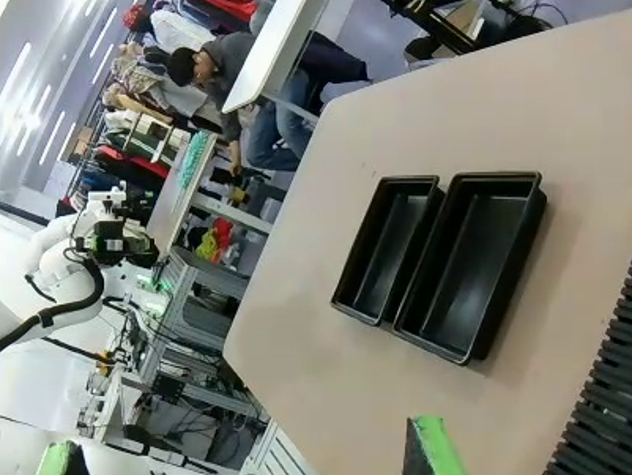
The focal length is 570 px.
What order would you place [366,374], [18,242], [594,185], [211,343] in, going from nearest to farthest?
[594,185] → [366,374] → [211,343] → [18,242]

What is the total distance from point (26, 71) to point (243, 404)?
409.2 cm

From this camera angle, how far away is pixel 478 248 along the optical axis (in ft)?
1.895

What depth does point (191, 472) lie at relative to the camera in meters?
0.997

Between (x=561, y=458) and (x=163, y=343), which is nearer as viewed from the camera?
(x=561, y=458)

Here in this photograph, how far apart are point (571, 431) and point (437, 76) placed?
1.930 feet

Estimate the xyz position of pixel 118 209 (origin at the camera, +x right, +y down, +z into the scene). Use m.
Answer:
(-0.391, -0.061, 1.091)

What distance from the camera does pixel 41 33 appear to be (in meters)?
4.688

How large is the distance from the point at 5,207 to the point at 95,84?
13.540 ft

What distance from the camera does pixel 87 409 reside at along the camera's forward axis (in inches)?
96.28

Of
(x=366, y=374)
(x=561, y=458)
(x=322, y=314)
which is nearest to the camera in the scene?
(x=561, y=458)

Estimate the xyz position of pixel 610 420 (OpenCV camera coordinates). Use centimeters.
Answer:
(20.1, 11.7, 33.5)

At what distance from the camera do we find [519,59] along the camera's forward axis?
25.30 inches

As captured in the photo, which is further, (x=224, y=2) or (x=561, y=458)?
(x=224, y=2)

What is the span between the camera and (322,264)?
911mm

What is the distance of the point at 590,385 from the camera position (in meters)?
0.364

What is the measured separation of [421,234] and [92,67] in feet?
26.175

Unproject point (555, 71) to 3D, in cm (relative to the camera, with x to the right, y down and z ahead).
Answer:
(26.2, -18.4, 56.9)

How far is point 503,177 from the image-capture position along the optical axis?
1.788 ft

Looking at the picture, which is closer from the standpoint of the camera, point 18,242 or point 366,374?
point 366,374

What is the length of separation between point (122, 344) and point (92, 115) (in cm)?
551.5

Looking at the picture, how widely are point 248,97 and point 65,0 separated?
4.005 meters

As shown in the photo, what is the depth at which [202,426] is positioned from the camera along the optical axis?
3.285 meters
